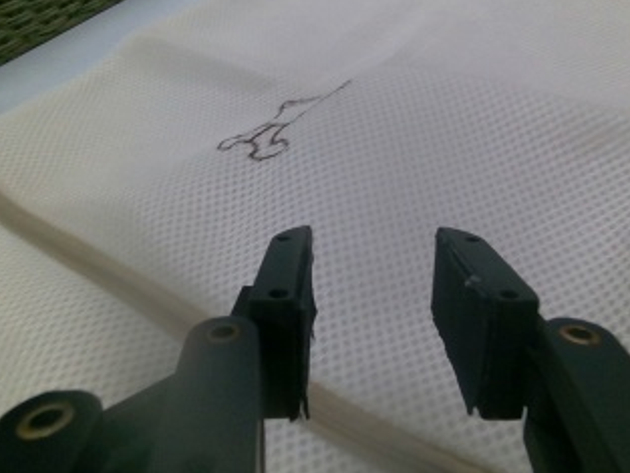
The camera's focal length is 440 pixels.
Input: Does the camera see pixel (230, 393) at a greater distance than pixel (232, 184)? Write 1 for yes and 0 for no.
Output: 0
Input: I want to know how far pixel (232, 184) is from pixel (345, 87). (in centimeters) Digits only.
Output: 9.2
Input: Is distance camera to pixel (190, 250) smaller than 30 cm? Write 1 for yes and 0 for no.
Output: 1
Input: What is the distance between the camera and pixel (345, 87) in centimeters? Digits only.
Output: 25.4
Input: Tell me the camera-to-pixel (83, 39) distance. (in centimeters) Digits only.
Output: 37.6
